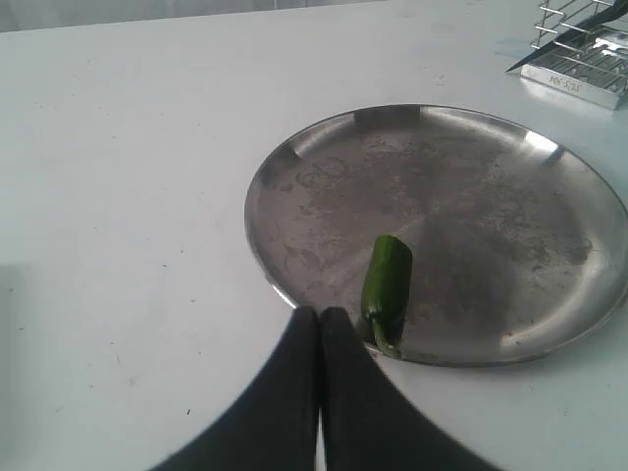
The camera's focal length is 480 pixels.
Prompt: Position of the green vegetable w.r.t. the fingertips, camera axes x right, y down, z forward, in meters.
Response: (0.040, 0.006, 0.149)

